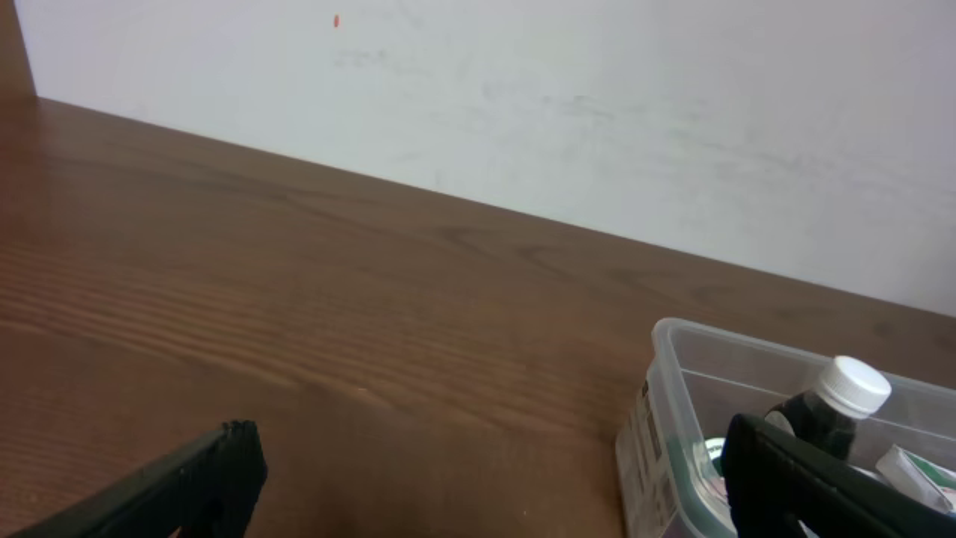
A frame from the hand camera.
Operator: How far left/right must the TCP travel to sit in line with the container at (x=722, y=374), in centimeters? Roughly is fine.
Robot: right 15 centimeters
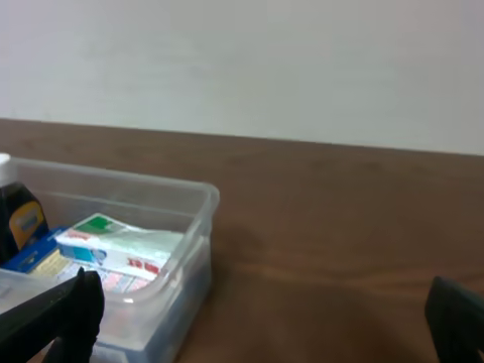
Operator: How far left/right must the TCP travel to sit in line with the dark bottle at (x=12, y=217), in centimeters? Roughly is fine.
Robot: left 23 centimeters
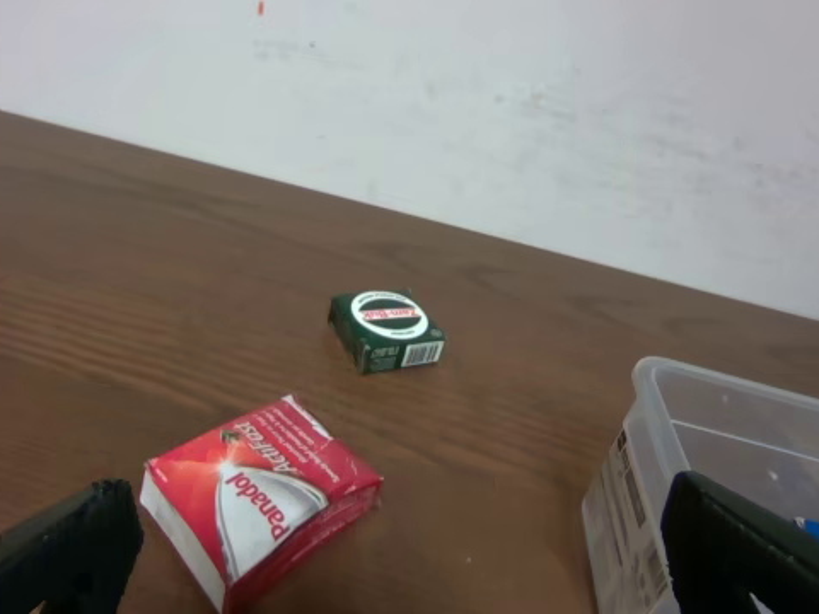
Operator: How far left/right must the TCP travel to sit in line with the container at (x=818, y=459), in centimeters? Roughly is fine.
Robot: right 23 centimeters
